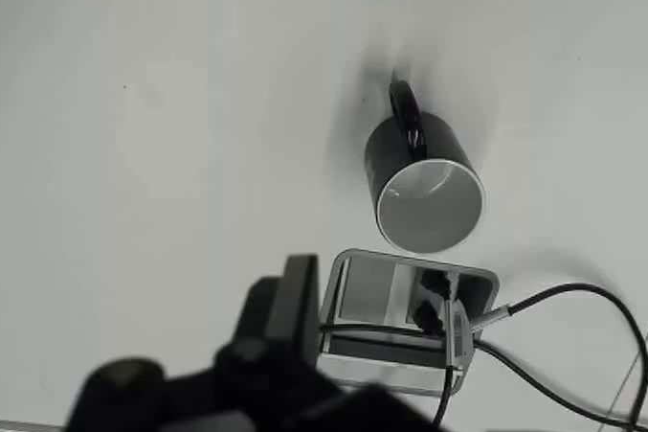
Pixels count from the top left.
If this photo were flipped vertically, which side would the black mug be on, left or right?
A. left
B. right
B.
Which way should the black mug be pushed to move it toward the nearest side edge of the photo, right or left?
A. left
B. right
B.
